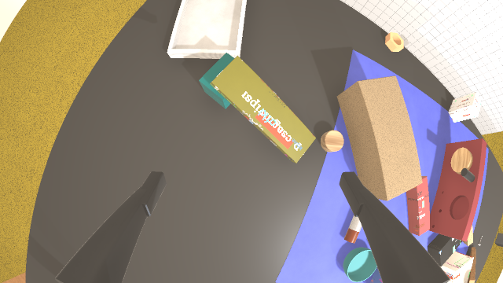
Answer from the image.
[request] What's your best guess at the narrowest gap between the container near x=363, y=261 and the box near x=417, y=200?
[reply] 100 mm
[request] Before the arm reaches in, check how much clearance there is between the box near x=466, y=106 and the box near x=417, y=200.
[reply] 204 mm
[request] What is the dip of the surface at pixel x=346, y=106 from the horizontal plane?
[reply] 90 degrees
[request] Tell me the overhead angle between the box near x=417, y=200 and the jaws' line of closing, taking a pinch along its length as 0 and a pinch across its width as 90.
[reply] 78 degrees
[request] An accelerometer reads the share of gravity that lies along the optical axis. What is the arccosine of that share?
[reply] 7 degrees
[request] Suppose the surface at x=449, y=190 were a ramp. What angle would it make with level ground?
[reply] 90 degrees
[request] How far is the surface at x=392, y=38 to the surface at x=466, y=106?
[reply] 235 mm
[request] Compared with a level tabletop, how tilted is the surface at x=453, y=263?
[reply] 90 degrees
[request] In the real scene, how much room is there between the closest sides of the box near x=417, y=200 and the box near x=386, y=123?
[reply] 28 mm
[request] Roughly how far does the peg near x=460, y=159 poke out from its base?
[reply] 12 mm
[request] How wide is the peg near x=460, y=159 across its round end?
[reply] 54 mm
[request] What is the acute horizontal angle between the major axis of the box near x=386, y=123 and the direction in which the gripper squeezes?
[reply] 76 degrees
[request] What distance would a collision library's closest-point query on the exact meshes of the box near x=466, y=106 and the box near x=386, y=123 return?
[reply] 238 mm
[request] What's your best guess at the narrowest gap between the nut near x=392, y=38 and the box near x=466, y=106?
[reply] 198 mm
